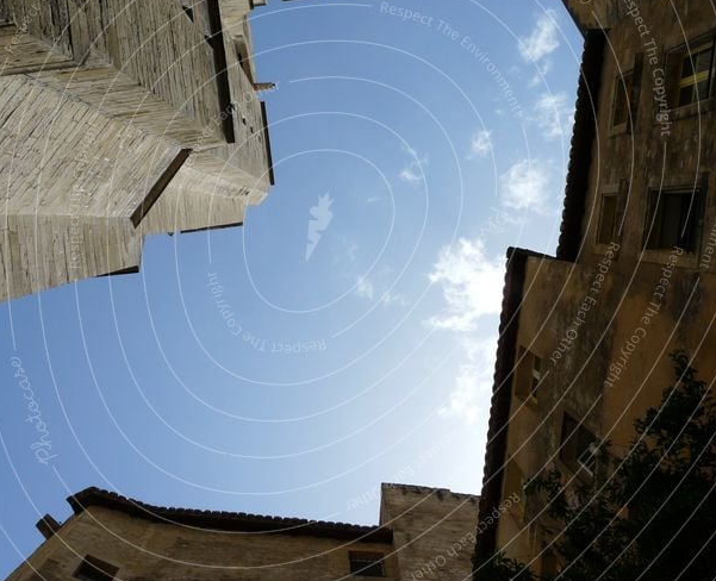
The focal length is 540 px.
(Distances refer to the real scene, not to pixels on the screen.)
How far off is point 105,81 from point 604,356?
9077mm

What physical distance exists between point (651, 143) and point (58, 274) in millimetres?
10148

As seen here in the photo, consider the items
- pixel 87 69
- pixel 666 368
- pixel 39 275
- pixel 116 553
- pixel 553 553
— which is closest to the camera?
pixel 87 69

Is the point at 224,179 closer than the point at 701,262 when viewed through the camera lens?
No

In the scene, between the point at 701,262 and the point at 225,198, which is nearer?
the point at 701,262

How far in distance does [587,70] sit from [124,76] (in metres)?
10.3

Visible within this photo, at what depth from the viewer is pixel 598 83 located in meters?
11.9

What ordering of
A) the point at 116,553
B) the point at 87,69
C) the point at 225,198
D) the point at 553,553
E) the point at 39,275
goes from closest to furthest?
the point at 87,69
the point at 39,275
the point at 553,553
the point at 116,553
the point at 225,198

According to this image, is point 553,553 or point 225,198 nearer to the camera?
point 553,553

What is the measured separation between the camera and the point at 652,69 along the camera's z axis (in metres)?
9.89

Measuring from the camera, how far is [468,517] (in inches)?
778

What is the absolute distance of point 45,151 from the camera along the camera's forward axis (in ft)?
21.2

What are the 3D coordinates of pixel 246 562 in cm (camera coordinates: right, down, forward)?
(-314, 750, 1516)

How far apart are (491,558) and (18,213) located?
7311 millimetres

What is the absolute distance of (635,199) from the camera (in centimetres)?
1012

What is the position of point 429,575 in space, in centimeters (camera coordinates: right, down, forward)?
(196, 804, 1596)

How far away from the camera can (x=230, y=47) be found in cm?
1182

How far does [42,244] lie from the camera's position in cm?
726

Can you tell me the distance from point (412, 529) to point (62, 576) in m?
10.2

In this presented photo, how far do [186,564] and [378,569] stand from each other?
5.53 metres

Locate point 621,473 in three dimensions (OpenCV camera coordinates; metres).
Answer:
(2.97, 2.06, 6.50)

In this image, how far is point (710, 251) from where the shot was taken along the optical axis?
318 inches

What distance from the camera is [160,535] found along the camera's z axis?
50.6ft
